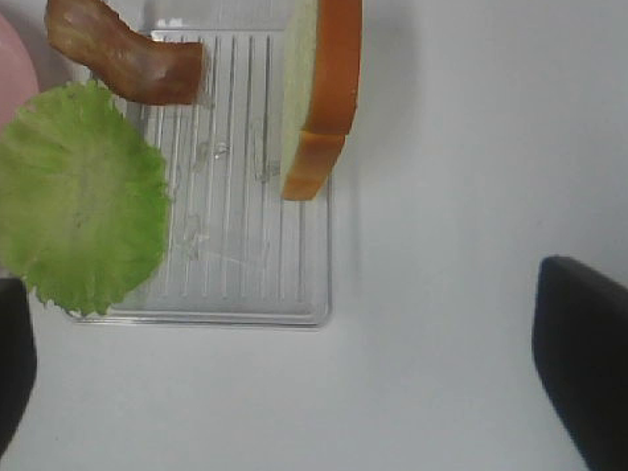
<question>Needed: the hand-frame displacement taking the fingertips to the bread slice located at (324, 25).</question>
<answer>24 mm to the right; 22 mm up; 161 mm forward</answer>
